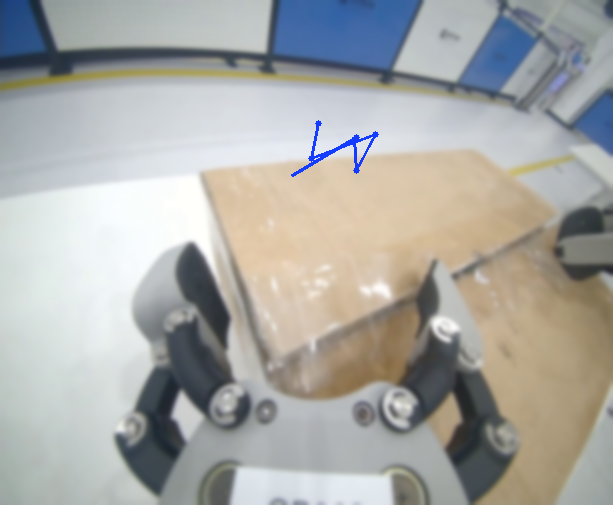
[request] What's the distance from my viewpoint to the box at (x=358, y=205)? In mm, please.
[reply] 142 millimetres
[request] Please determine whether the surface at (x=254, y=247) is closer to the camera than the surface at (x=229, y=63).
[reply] yep
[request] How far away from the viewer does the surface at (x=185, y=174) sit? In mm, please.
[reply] 1137 millimetres
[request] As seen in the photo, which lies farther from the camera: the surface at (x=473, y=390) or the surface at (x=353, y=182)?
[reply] the surface at (x=353, y=182)
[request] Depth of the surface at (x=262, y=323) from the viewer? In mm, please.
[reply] 87 millimetres
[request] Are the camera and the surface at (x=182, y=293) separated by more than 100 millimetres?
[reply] nope
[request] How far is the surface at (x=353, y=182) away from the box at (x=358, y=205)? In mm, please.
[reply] 22 millimetres
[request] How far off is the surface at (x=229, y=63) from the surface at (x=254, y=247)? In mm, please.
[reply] 2453 millimetres
